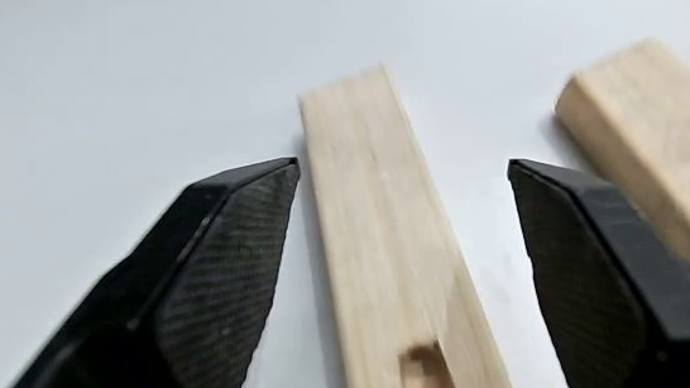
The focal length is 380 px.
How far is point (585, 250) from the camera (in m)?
0.06
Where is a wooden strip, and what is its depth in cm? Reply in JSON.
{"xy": [420, 350], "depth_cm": 9.3}
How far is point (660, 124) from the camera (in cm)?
11.3
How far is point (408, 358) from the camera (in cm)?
9.3
